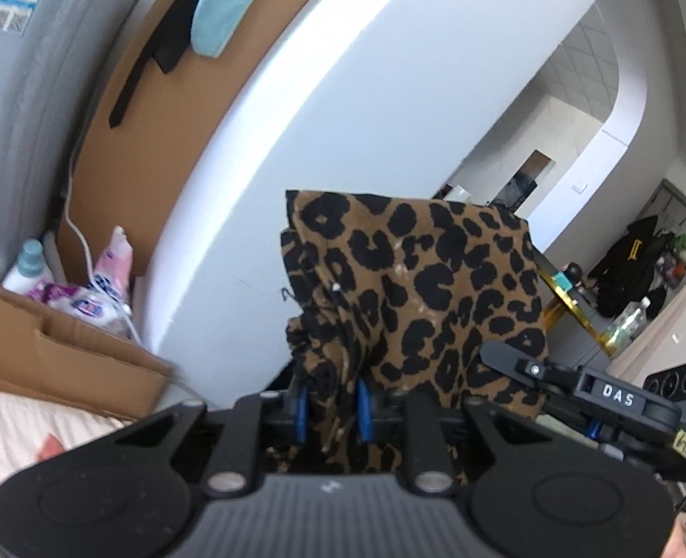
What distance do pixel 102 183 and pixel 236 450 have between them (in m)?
0.707

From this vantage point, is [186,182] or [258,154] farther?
[186,182]

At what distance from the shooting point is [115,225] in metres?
0.619

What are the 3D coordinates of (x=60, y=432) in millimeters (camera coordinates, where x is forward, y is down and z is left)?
(416, 258, 484)

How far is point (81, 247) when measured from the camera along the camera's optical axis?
599 millimetres

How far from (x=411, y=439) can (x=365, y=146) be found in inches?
14.19

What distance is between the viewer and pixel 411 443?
7.1 cm

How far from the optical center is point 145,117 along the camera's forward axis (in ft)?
1.717

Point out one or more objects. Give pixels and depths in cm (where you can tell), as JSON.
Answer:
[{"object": "broad pale slab", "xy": [334, 101], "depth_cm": 34.9}, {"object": "brown-and-black leopard-print fabric garment", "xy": [429, 283]}, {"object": "open brown cardboard box", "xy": [49, 359], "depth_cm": 38.5}]

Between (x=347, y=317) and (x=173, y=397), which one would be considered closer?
(x=347, y=317)

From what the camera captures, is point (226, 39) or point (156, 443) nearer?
point (156, 443)

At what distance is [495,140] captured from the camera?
10.668 feet

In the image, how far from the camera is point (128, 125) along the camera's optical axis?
519mm

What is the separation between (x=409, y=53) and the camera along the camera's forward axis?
32.8cm

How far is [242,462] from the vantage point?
2.47 inches

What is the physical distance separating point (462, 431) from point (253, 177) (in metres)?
0.356

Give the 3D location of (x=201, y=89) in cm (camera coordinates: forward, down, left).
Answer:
(53.4, -34.4, 25.0)

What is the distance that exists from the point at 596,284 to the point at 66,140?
2875 mm
